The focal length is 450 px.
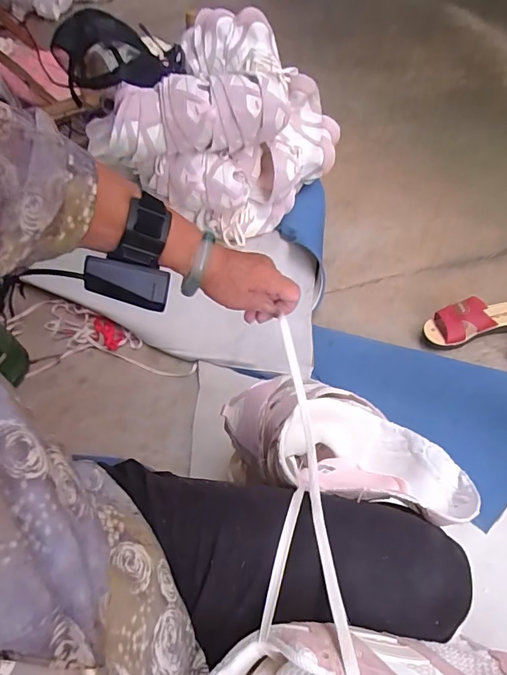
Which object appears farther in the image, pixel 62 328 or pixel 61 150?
pixel 62 328

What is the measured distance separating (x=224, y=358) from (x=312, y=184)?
582 millimetres

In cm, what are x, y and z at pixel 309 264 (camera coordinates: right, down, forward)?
(13.5, -16.8, 107.0)

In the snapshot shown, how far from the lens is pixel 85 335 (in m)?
1.080

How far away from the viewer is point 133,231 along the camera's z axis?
39.7cm

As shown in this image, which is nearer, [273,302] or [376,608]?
[376,608]

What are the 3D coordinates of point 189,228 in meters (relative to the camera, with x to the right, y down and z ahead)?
(-0.056, -0.098, 0.429)

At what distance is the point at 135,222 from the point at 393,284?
31.80 inches

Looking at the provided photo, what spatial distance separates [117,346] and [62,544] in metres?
0.874

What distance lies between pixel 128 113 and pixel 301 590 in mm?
1004

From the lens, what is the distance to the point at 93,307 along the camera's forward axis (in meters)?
1.093

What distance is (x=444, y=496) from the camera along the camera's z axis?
42.5 centimetres

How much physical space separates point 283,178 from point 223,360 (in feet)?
1.535

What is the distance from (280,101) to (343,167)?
51.8 cm

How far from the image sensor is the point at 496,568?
2.089ft

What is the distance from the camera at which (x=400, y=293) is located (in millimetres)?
1058

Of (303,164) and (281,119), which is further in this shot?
(303,164)

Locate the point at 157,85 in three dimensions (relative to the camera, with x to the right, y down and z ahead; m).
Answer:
(-0.194, -0.519, 1.014)

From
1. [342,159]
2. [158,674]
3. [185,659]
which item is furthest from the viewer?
[342,159]

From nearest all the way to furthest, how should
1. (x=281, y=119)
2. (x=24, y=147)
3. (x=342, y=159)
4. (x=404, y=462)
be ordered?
(x=24, y=147) < (x=404, y=462) < (x=281, y=119) < (x=342, y=159)

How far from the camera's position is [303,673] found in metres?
0.270

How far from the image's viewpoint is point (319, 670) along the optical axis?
257 millimetres

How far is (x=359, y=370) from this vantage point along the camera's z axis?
868 mm
